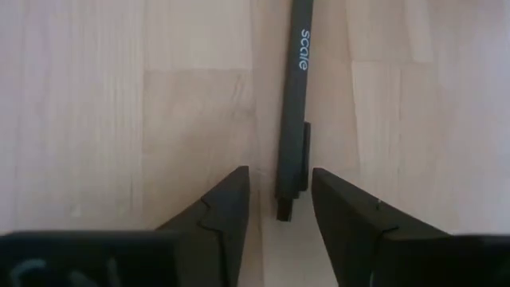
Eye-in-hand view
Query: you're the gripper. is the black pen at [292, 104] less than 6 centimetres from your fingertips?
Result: yes
